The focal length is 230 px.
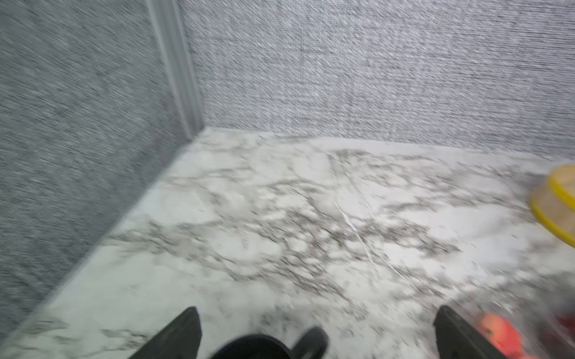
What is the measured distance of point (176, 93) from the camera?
542 mm

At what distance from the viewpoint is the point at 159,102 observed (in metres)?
0.51

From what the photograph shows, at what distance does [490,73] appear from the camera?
0.47 metres

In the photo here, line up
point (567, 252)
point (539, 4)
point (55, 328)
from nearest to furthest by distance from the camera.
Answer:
point (55, 328)
point (567, 252)
point (539, 4)

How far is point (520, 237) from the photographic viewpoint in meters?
0.34

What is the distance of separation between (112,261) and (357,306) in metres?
0.34

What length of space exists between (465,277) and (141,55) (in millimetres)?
629

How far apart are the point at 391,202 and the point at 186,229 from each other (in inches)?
13.67

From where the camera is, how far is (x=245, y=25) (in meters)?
0.50

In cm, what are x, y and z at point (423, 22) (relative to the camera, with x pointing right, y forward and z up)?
(27.2, 44.4, 29.3)

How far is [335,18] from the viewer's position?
466 mm

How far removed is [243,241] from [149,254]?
12.9 cm

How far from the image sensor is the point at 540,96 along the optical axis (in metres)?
0.47

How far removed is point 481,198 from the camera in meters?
0.41

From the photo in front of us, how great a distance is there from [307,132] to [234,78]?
0.21 metres

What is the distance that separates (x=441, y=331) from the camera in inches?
3.17

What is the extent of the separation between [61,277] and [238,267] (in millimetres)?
237

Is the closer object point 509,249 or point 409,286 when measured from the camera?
point 409,286

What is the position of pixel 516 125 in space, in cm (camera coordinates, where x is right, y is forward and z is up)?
(55.2, 50.9, 12.4)

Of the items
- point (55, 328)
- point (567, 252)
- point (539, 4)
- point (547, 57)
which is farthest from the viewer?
point (547, 57)

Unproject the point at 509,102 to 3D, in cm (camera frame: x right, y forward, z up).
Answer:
(51.0, 48.8, 16.6)

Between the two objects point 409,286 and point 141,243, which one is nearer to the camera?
point 409,286
